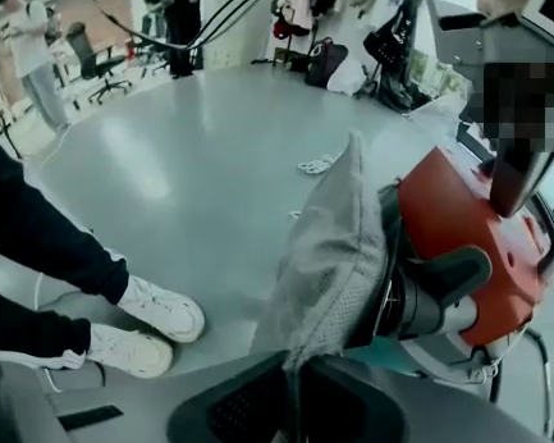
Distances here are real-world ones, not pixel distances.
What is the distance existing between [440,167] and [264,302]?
17.90 inches

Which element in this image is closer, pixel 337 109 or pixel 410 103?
pixel 337 109

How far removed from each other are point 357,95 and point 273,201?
175.6cm

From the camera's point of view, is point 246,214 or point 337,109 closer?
point 246,214

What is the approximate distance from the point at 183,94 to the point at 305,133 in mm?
1005

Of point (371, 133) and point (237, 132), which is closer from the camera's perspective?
point (237, 132)

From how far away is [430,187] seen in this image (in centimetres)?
15.6

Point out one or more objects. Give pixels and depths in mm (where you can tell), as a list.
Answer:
- black collar (421, 297)
- grey cloth filter bag (329, 259)
- grey floor (173, 168): 762 mm

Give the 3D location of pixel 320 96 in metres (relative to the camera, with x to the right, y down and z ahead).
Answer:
(0.336, -1.042, 1.487)

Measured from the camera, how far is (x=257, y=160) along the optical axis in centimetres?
83.0

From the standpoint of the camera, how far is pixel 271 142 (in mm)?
934

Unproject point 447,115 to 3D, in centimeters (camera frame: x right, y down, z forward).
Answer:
(159.5, -110.8, 141.3)

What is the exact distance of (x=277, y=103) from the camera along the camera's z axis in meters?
1.272

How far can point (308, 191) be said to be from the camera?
74.2 centimetres

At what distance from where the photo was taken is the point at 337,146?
0.990m

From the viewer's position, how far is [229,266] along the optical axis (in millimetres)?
523

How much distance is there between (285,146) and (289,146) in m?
0.019

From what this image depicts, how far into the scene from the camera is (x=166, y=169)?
2.480 feet
